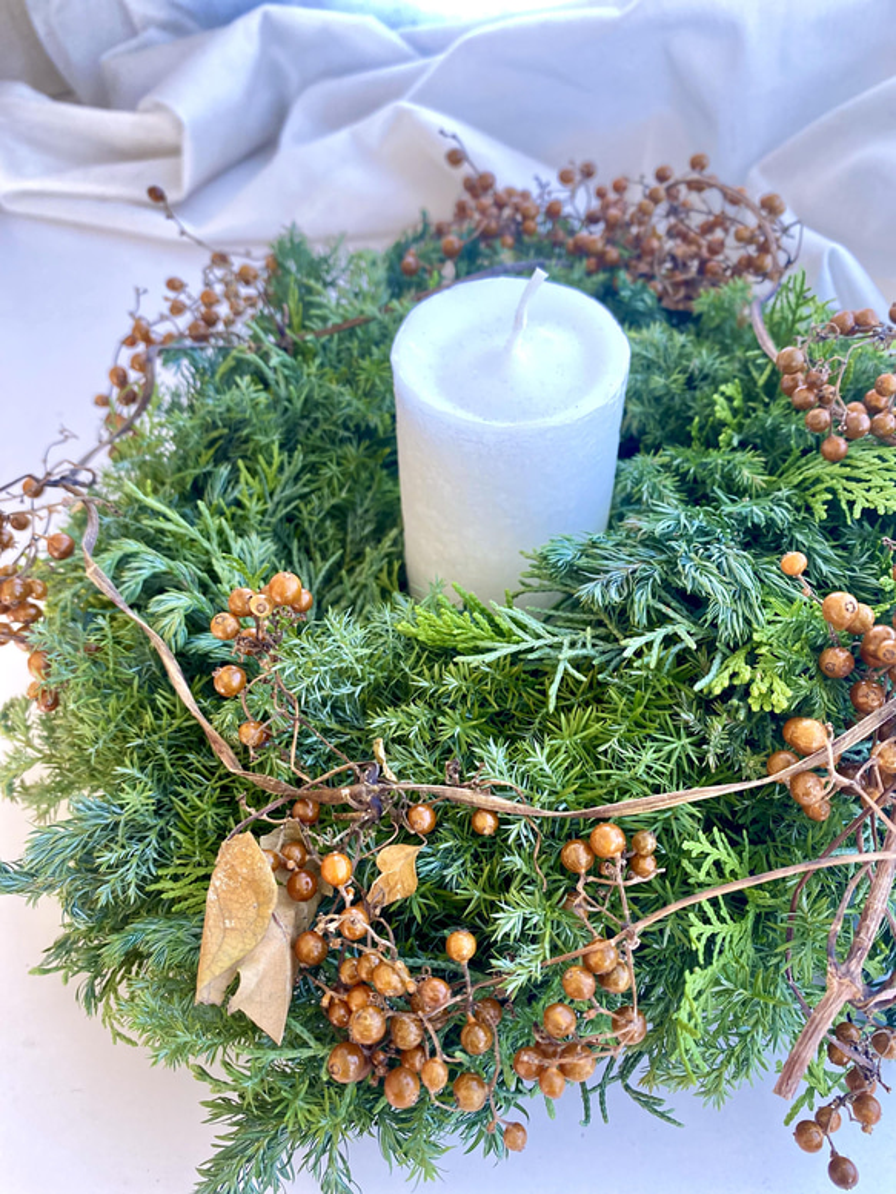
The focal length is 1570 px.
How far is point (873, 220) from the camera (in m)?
0.47
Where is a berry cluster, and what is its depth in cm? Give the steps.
Pixel: (623, 226)
Opposite edges: (438, 223), (786, 238)
Size in pixels = √((786 − 438)² + (238 − 223)²) = 348 px
True size ≈ 9.9 cm
Distance from the camera = focal length × true size / size in pixels = 1570 × 9.9 / 348 = 44.7 cm
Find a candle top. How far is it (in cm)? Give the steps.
Pixel: (506, 361)
Opposite edges: (392, 349), (626, 358)
Size in pixels = √((626 − 392)² + (358 − 349)²) = 234 px
True size ≈ 5.3 cm
Distance from the camera = focal length × true size / size in pixels = 1570 × 5.3 / 234 = 35.6 cm
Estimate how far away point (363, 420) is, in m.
0.41
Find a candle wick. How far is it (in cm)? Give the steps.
Pixel: (524, 306)
Opposite edges: (507, 351), (538, 268)
Size in pixels = √((538 − 507)² + (351 − 268)²) = 89 px
True size ≈ 1.9 cm
Distance from the camera = focal length × true size / size in pixels = 1570 × 1.9 / 89 = 33.5 cm
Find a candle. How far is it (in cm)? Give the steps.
Pixel: (503, 427)
Opposite edges: (466, 587), (540, 271)
Size in pixels = √((540 − 466)² + (587 − 271)²) = 325 px
True size ≈ 7.4 cm
Distance from the camera = focal length × true size / size in pixels = 1570 × 7.4 / 325 = 35.7 cm
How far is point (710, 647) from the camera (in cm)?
33.8
